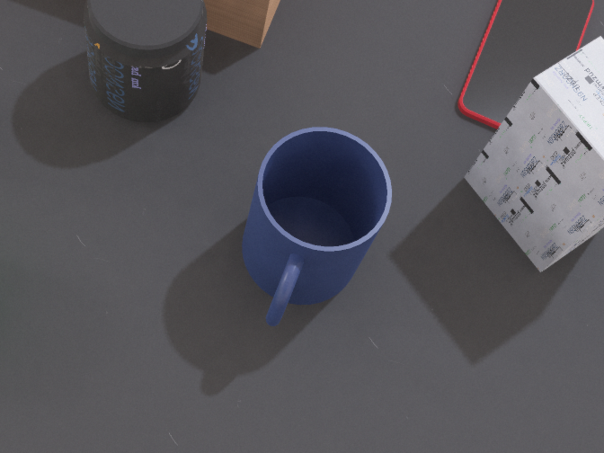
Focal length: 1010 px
Q: Give me the depth of the mug located at (x=315, y=208). Measure in m. Number only.
A: 0.76
Q: For the log: distance between the mug located at (x=315, y=208) and the point at (x=15, y=80)? Measure in m. Number only.
A: 0.25
Q: Which of the box located at (x=574, y=153) and the point at (x=252, y=132) is at the greater distance from the camera?
A: point at (x=252, y=132)
Q: Depth comparison between the point at (x=260, y=67) and the point at (x=533, y=146): which is farther?
A: point at (x=260, y=67)
Q: The point at (x=292, y=251) — depth? Measure in m. Number only.
A: 0.64
Q: distance camera the point at (x=477, y=362)
Measure in m. Number only.
A: 0.73
